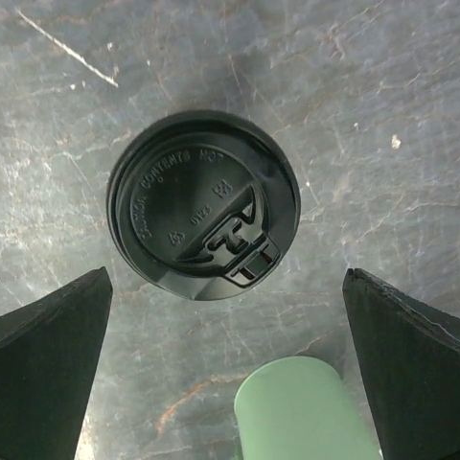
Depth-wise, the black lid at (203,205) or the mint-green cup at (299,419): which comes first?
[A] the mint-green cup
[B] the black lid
B
